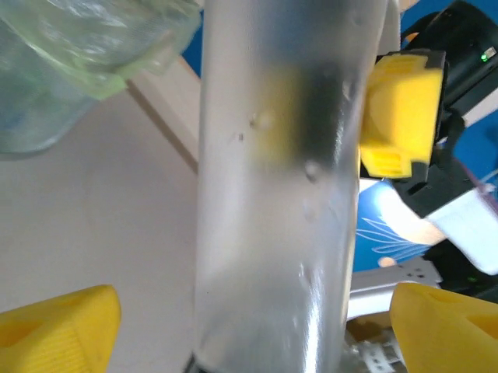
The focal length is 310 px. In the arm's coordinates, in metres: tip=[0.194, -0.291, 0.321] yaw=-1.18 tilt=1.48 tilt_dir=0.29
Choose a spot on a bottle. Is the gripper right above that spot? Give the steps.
Bottle: at (271, 195)
Going straight down, the gripper lands at: (254, 299)
Gap right in the image ≈ -0.017 m, ignoring height (the point only appears right of the landing spot because of the viewpoint)
Gap up in the image ≈ 0.016 m
Image right, in the arm's axes = (cos(yaw), sin(yaw)) = (cos(-1.18), sin(-1.18)) = (0.381, -0.925)
Image up, in the arm's axes = (-sin(yaw), cos(yaw)) = (0.925, 0.381)
Move = gap right × image right + gap up × image up = -0.017 × (0.381, -0.925) + 0.016 × (0.925, 0.381) = (0.008, 0.022) m
New position = tip + move = (0.194, -0.291) + (0.008, 0.022) = (0.202, -0.269) m
Distance to move = √(0.008² + 0.022²) = 0.023 m
Lined up (within 0.02 m)? 0.023 ≥ 0.02, so no
